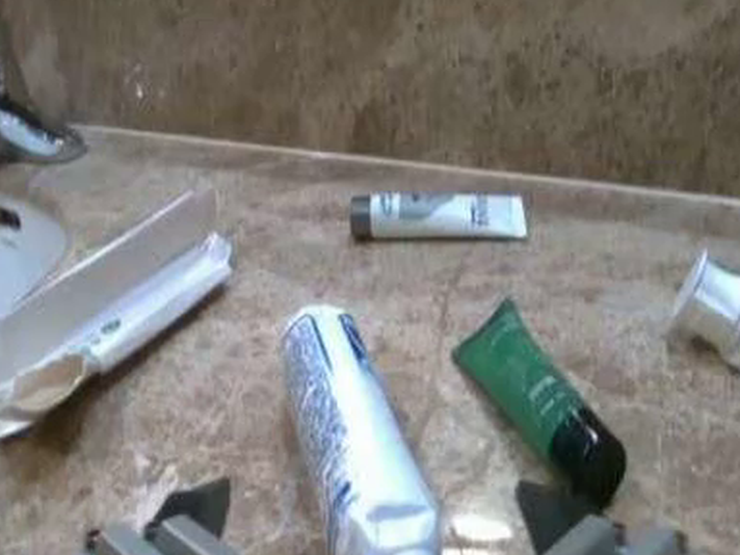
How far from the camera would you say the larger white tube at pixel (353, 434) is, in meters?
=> 0.230 m
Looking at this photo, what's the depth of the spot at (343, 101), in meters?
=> 0.532 m
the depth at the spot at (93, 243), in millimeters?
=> 466 mm
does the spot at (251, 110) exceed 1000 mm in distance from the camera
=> no
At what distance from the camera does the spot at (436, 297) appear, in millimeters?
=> 366 mm
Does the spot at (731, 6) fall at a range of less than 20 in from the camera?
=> yes
